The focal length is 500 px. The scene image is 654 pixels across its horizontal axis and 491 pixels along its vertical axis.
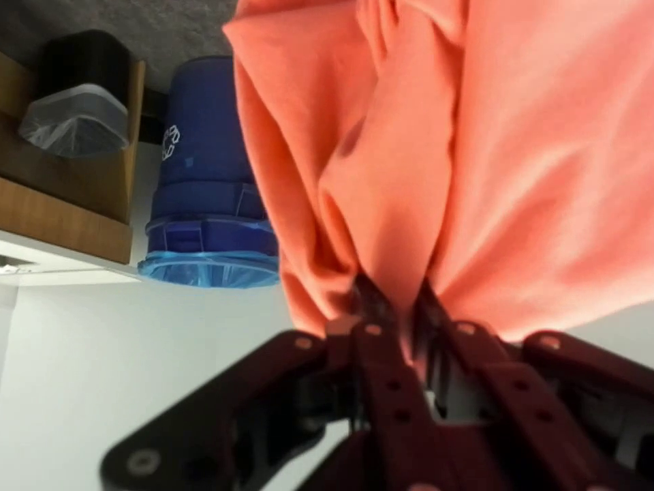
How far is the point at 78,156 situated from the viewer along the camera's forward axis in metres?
2.125

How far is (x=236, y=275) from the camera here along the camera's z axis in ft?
7.306

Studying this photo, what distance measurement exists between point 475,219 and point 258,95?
88mm

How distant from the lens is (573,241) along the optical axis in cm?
18.0

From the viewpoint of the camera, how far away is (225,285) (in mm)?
2251

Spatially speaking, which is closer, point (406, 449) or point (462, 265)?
point (406, 449)

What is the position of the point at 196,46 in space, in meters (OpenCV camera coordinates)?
(-0.539, -0.823, 2.031)

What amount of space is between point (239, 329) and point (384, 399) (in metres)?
2.173

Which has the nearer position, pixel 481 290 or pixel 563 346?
pixel 563 346

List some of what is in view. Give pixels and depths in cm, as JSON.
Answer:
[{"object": "blue bin", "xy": [210, 170], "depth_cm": 192.4}]

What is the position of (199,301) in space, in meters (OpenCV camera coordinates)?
(-0.580, 0.252, 2.230)

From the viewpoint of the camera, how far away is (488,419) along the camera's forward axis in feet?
0.328

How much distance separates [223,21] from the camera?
1.880 metres

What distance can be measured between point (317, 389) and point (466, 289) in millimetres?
72

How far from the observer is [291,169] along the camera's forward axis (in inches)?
6.95

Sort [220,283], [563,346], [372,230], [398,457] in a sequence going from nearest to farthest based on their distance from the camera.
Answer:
[398,457]
[563,346]
[372,230]
[220,283]

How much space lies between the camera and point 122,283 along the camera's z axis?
7.240 feet

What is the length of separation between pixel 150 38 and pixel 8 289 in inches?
47.98
